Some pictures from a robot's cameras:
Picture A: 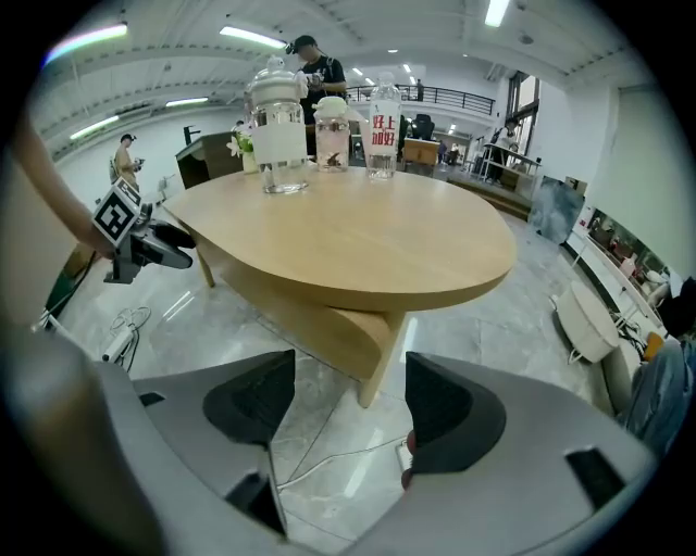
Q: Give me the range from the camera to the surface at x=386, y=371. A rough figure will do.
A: 444 millimeters
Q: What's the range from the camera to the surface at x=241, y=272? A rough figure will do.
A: 105 millimeters
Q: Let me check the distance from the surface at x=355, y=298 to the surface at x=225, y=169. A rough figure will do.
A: 1595 millimeters
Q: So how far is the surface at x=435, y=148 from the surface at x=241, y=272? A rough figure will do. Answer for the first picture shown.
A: 3259 millimeters
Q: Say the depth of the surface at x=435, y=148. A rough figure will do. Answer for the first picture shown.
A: 2102 millimeters
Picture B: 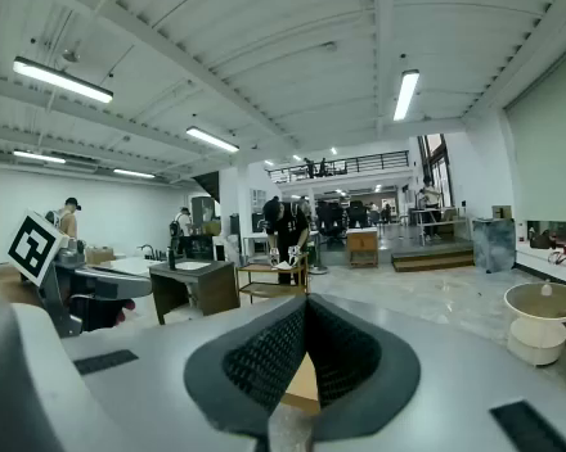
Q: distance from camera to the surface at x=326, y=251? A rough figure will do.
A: 4313 millimeters
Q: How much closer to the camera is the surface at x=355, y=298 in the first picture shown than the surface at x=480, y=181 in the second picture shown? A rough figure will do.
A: 2418 millimeters
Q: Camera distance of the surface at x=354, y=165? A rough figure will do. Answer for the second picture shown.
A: 5006 millimeters
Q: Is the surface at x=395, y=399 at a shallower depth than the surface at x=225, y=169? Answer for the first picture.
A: yes
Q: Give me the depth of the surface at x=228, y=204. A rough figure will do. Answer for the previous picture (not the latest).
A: 195 millimeters
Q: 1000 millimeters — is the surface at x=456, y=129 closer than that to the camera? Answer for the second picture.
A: no
